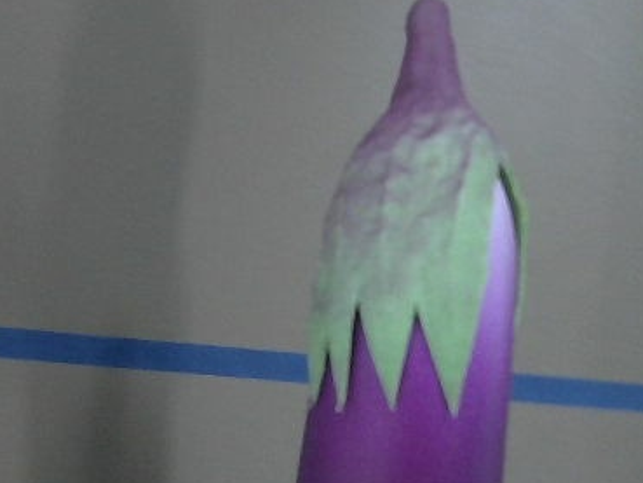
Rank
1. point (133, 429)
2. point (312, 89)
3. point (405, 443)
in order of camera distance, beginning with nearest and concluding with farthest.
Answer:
point (405, 443)
point (133, 429)
point (312, 89)

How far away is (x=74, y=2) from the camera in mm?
284

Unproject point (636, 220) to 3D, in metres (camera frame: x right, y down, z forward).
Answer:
(0.119, -0.008, 0.305)

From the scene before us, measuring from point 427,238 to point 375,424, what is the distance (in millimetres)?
29

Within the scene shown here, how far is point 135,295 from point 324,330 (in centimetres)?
16.0

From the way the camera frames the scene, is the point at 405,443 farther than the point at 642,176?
No

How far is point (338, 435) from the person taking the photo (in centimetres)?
12.2

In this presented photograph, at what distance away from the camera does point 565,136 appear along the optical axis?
0.30 m

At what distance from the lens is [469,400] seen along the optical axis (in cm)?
12.1

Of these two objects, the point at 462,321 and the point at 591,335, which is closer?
the point at 462,321

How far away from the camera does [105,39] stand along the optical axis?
11.19 inches

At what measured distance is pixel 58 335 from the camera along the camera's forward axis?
10.65 inches

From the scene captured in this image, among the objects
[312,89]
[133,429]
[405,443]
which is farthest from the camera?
[312,89]

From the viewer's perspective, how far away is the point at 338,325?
126mm

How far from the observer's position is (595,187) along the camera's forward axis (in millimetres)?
304

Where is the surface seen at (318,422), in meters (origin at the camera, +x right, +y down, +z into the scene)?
(-0.001, 0.029, 0.127)

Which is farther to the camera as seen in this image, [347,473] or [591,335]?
[591,335]

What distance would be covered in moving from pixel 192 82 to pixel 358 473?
0.20 metres

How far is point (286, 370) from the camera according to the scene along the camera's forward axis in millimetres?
280

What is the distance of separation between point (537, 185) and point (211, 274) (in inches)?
4.89

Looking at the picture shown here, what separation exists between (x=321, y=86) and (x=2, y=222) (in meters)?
0.12

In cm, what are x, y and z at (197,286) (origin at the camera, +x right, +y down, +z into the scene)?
(-4.3, 1.6, 27.9)

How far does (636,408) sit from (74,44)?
24.0 cm
